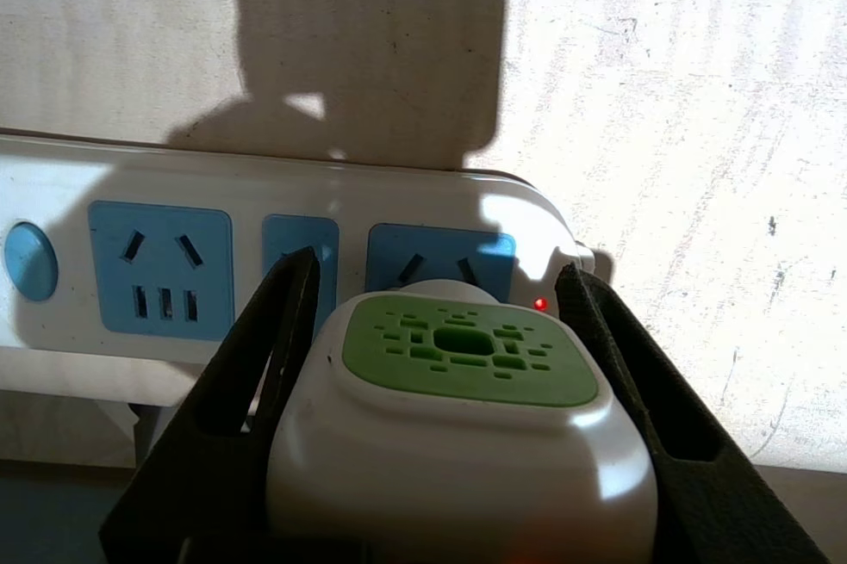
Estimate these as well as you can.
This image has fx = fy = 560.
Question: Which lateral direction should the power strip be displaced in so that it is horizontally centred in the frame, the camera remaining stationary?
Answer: right

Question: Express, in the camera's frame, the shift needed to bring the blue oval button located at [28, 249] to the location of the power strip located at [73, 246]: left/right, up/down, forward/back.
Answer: right by 1.3 cm; up by 0.1 cm; back by 0.1 cm

